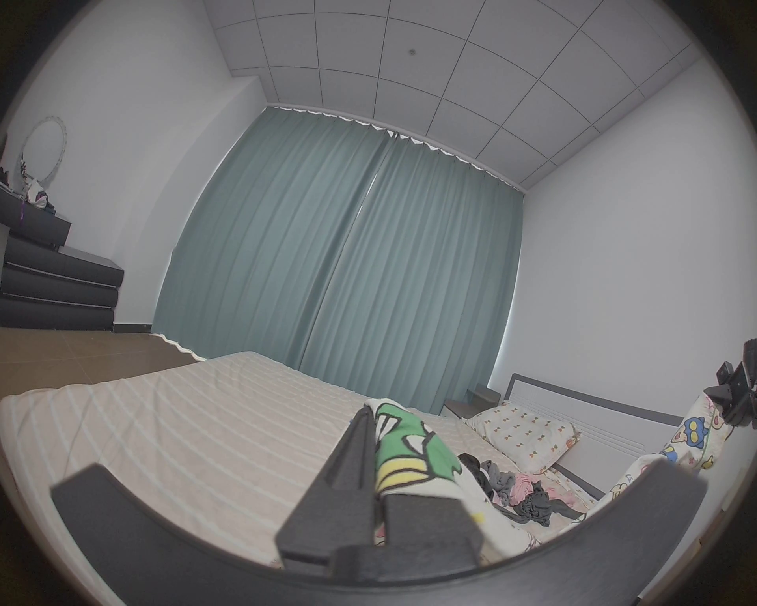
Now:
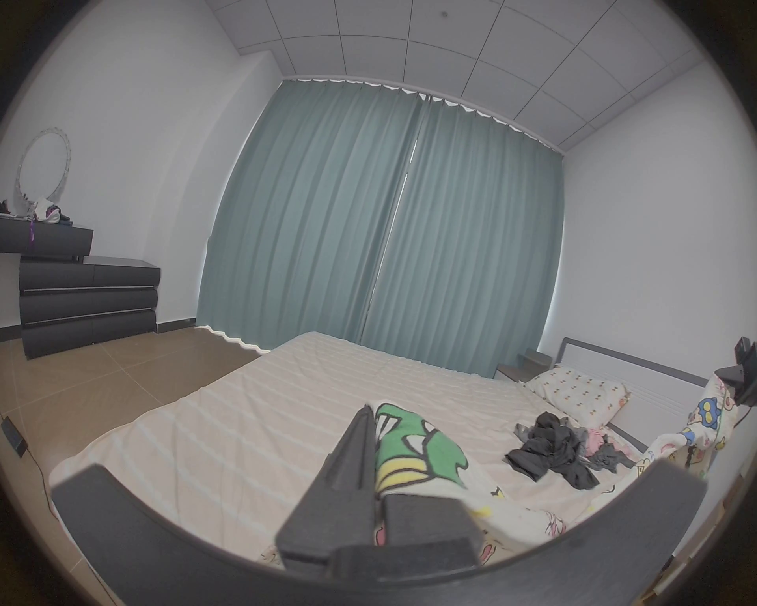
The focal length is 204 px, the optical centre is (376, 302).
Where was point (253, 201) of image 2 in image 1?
[219, 218]
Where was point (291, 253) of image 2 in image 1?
[244, 273]
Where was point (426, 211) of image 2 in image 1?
[377, 243]
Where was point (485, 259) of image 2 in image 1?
[432, 293]
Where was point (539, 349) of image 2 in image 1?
[489, 386]
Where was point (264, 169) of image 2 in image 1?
[234, 189]
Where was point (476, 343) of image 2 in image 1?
[420, 376]
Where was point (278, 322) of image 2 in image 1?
[225, 338]
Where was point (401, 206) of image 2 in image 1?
[352, 236]
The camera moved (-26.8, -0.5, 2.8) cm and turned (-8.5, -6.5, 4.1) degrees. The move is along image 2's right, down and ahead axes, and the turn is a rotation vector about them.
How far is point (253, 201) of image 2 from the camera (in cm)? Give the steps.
Same point in image 1: (219, 218)
Lens distortion: too large to triangulate
Depth ≈ 158.1 cm
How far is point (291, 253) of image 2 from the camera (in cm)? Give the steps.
Same point in image 1: (244, 273)
Lens distortion: too large to triangulate
Depth ≈ 161.0 cm
